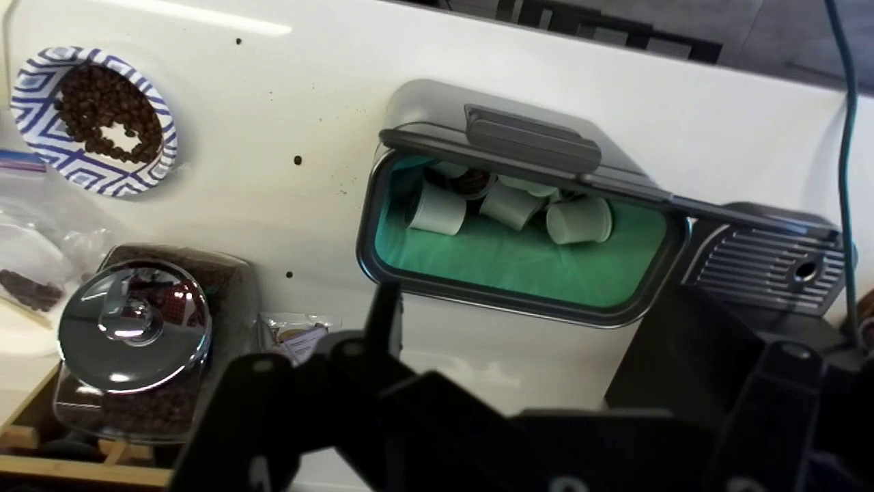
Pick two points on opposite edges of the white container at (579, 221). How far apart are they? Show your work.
Physical size ~ 6.1 cm
Edge pixels: (545, 221), (611, 218)
Apparent size = sqrt((611 - 545)**2 + (221 - 218)**2) = 66 px
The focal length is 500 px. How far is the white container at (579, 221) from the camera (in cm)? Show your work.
Depth = focal length * physical size / apparent size = 500 * 6.1 / 66 = 46.2 cm
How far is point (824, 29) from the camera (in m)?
1.297
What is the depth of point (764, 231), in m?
0.575
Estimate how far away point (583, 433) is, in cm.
9.1
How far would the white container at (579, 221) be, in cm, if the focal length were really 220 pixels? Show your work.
Depth = focal length * physical size / apparent size = 220 * 6.1 / 66 = 20.3 cm
